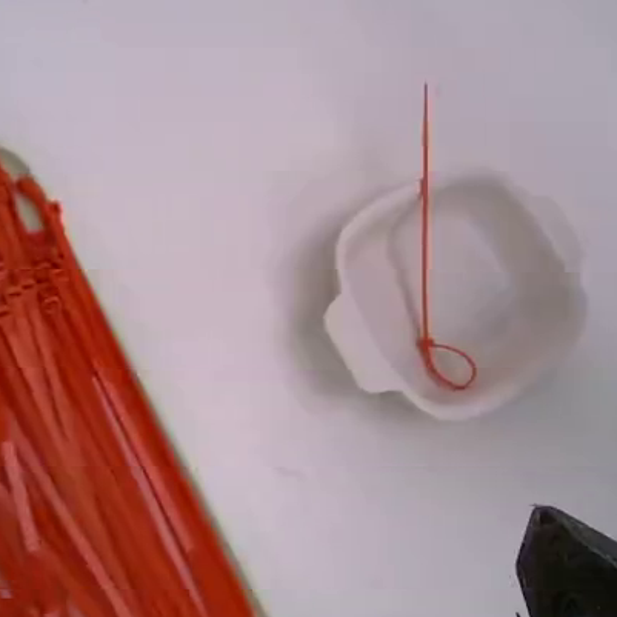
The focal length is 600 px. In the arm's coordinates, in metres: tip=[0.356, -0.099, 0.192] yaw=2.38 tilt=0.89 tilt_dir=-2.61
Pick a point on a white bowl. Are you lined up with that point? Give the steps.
White bowl: at (506, 291)
Spot straight below the gripper: (85, 561)
Error right in the image ≈ 0.294 m
Error up in the image ≈ 0.189 m
Image right, in the arm's axes = (cos(yaw), sin(yaw)) = (cos(2.38), sin(2.38)) = (-0.724, 0.690)
Image up, in the arm's axes = (-sin(yaw), cos(yaw)) = (-0.690, -0.724)
Move = error right * image right + error up * image up = 0.294 * (-0.724, 0.690) + 0.189 * (-0.690, -0.724) = (-0.343, 0.066) m
Goal = tip + move = (0.356, -0.099) + (-0.343, 0.066) = (0.013, -0.033) m
Distance to move = sqrt((-0.343)^2 + 0.066^2) = 0.349 m
Lined up (within 0.02 m)? 0.349 >= 0.02, so no
